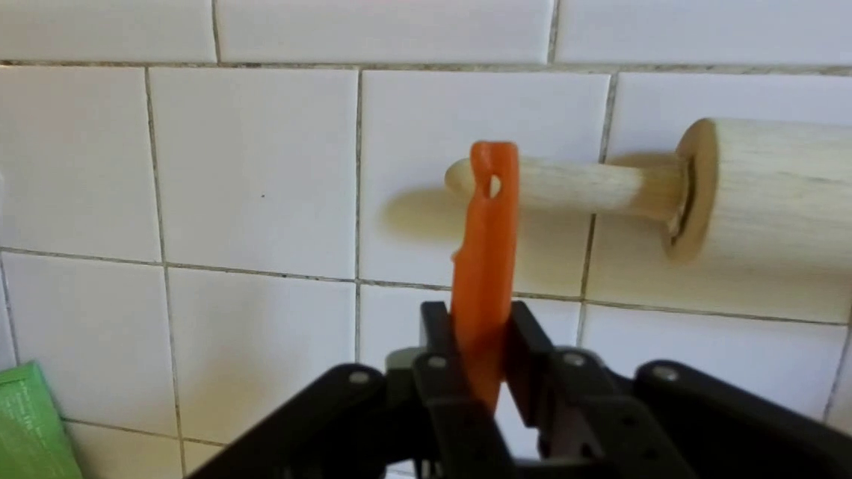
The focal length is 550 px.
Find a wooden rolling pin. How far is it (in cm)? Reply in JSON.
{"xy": [747, 200], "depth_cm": 18.3}
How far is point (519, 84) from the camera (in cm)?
24.2
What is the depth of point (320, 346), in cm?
30.0
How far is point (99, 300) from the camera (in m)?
0.325
